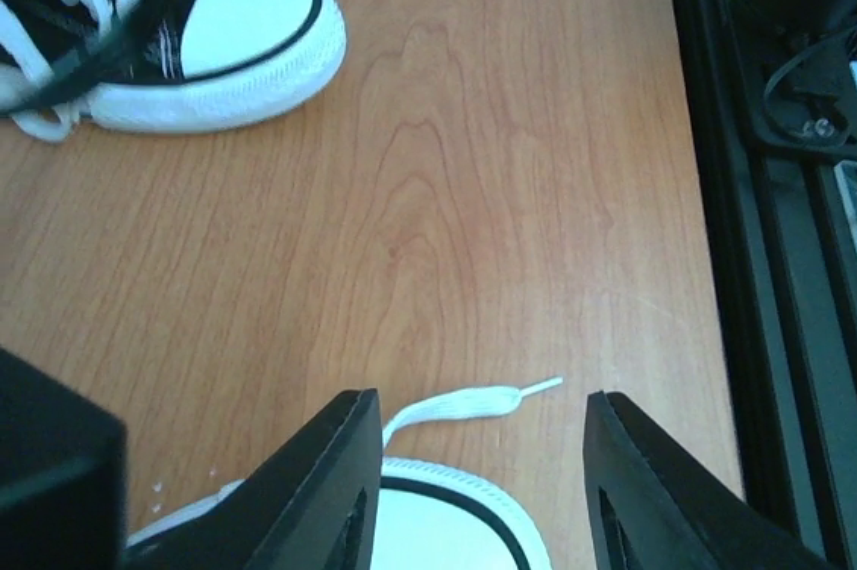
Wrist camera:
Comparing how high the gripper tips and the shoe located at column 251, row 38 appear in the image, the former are lower.
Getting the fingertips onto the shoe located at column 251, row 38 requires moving 9.2 centimetres left, 3.7 centimetres up and 16.9 centimetres forward.
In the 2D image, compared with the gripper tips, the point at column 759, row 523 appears lower.
